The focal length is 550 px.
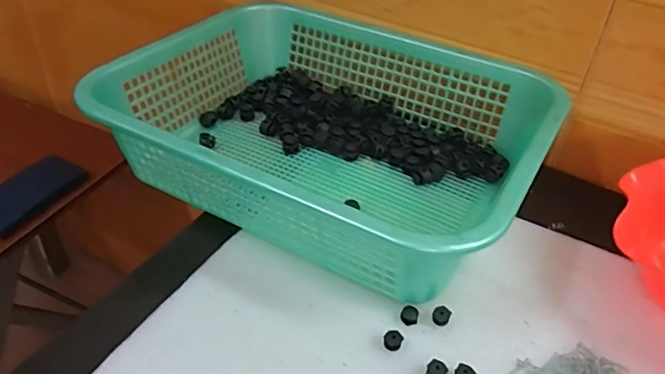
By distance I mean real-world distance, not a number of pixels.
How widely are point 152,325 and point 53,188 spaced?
0.488 metres

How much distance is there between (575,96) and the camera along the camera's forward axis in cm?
54.4

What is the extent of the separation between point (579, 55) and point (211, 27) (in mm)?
389

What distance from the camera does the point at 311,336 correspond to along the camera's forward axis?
41.4 cm

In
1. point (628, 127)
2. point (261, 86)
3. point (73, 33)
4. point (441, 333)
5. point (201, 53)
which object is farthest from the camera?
point (73, 33)

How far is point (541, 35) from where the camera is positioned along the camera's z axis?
1.736 ft

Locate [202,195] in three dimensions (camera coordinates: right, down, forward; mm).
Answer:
(-115, 7, 487)

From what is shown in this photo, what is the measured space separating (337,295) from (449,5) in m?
0.321

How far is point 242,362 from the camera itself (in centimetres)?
39.4

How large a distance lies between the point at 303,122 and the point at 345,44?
117 millimetres

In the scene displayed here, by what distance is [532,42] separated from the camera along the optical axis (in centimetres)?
53.6

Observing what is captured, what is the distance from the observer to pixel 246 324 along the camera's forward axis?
0.423 meters

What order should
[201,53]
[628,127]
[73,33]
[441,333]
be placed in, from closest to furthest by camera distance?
[441,333] < [628,127] < [201,53] < [73,33]

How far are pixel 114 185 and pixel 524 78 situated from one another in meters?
1.217

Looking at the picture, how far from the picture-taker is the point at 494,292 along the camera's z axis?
0.451 metres

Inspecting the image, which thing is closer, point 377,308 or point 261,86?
point 377,308

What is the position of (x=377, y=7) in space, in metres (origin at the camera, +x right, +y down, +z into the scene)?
(0.050, -0.198, 0.602)

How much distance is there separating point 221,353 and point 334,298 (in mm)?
98

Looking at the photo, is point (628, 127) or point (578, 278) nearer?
point (578, 278)

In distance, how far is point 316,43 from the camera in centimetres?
65.4

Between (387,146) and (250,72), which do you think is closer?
(387,146)

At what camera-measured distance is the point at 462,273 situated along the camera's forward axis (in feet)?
1.521

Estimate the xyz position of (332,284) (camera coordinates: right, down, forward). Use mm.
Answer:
(0, 81, 456)
